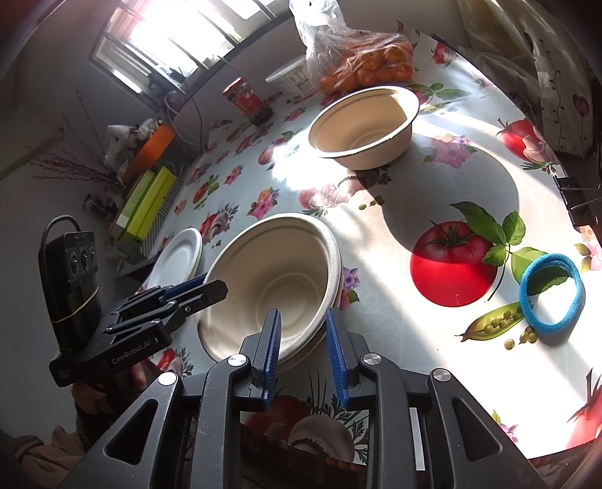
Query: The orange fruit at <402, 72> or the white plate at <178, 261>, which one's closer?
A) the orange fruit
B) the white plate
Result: A
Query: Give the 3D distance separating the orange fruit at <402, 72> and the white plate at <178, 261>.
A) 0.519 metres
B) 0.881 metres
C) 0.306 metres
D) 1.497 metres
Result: A
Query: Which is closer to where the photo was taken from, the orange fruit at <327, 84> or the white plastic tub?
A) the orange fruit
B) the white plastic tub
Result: A
